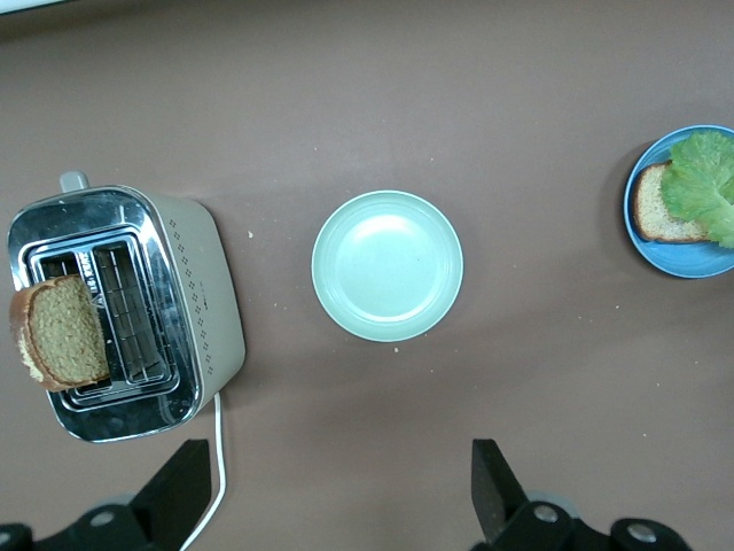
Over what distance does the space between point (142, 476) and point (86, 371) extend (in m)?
0.288

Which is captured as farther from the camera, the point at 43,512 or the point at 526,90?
the point at 43,512

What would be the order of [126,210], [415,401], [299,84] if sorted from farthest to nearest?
1. [415,401]
2. [299,84]
3. [126,210]

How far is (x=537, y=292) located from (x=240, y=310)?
0.410 metres

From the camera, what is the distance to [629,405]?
0.628 metres

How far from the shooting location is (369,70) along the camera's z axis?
584 mm

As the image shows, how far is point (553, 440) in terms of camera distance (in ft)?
2.072

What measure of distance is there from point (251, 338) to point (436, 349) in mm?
257

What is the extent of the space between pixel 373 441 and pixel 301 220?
0.325m

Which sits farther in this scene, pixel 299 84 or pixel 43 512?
pixel 43 512

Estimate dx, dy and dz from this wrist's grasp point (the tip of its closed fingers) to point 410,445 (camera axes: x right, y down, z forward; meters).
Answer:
(0.066, 0.173, 0.466)

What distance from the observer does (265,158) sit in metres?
0.593

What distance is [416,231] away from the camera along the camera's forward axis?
59.5 cm

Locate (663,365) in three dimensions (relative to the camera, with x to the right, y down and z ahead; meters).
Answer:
(0.414, 0.120, 0.623)

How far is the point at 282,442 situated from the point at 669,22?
77.2 cm

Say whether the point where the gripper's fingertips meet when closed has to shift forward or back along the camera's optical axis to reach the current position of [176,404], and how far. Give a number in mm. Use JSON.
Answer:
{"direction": "forward", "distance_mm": 276}

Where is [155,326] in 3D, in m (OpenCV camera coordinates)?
(-0.209, 0.045, 0.429)

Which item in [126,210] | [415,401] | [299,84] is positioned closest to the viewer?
[126,210]

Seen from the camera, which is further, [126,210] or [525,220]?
[525,220]

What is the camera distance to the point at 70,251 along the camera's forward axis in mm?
419

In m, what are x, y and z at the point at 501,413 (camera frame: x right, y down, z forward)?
(0.185, 0.189, 0.628)

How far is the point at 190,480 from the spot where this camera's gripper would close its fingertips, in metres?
0.054

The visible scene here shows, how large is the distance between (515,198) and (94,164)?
1.866 feet

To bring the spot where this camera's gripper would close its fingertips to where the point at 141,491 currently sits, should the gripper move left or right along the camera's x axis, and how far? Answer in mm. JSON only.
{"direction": "left", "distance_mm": 51}

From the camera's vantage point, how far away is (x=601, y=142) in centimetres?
59.5

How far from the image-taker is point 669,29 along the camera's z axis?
1.911ft

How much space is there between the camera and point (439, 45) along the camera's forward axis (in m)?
0.581
